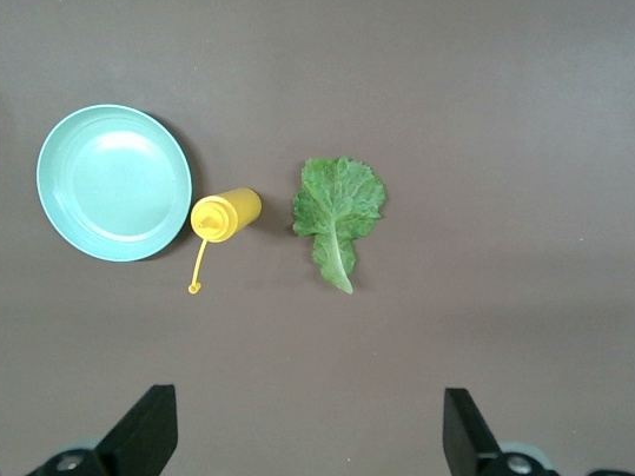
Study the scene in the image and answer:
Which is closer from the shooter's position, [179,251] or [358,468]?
[179,251]

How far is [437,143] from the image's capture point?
571 millimetres

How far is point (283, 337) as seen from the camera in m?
0.638

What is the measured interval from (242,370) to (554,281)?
44.7cm

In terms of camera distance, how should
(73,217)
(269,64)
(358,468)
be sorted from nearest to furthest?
(269,64) → (73,217) → (358,468)

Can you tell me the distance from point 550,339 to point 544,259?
0.115m

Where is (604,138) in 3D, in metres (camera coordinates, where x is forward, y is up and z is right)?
(0.552, 0.126, 0.364)

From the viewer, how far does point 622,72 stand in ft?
1.756

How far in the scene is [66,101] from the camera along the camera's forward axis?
60.0 centimetres

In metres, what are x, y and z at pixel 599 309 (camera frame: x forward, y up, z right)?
(0.594, -0.097, 0.382)

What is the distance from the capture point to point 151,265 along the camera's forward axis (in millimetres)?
634

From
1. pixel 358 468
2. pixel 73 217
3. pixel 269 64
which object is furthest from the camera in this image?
pixel 358 468

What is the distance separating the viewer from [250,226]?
24.09 inches

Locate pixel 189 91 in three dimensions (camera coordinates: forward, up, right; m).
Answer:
(0.584, 0.186, -0.162)

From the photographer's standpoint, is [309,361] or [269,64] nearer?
[269,64]

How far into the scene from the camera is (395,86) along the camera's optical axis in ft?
1.843

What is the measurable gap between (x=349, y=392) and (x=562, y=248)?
1.157 ft

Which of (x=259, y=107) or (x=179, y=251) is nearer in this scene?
(x=259, y=107)

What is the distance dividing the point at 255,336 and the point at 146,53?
39.5 cm

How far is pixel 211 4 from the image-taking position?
0.561m

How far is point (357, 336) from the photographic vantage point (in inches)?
24.78

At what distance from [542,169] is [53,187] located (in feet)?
2.067

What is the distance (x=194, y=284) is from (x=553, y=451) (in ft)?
1.823
